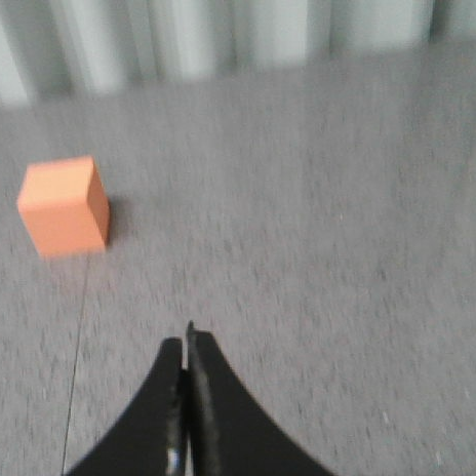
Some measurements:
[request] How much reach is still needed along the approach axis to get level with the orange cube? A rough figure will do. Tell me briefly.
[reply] 30 centimetres ahead.
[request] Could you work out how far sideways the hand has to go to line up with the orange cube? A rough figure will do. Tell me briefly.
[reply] 10 centimetres left to line up with the orange cube.
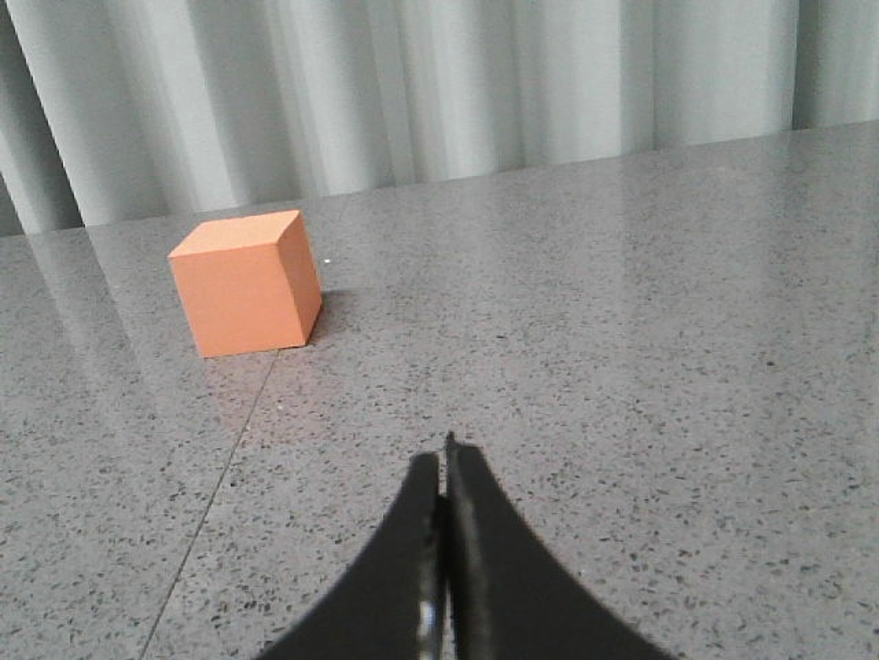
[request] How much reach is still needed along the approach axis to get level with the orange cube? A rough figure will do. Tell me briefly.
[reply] 25 centimetres ahead.
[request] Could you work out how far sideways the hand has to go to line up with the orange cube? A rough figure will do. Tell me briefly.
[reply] 11 centimetres left to line up with the orange cube.
